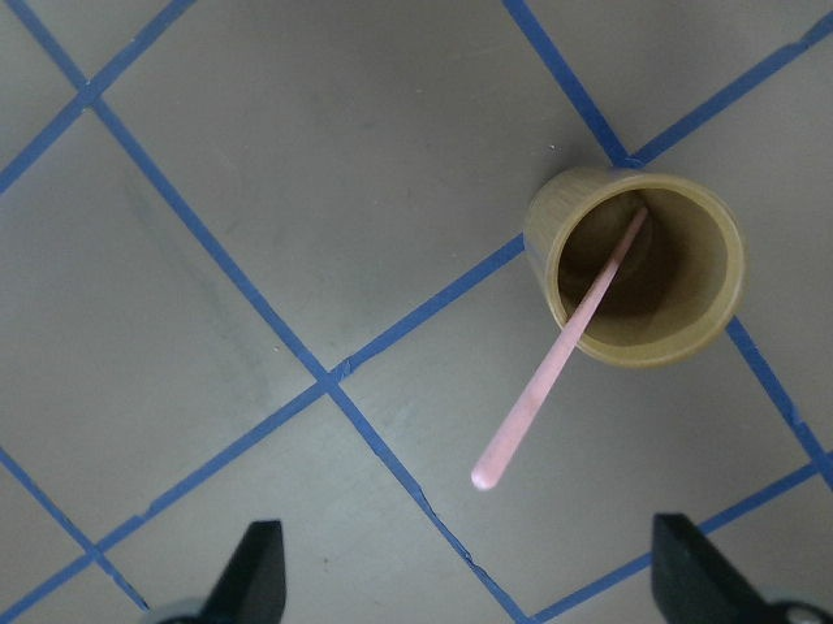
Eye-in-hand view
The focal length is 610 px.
the pink chopstick at [496, 458] from gripper fingertips ... 3.5 centimeters
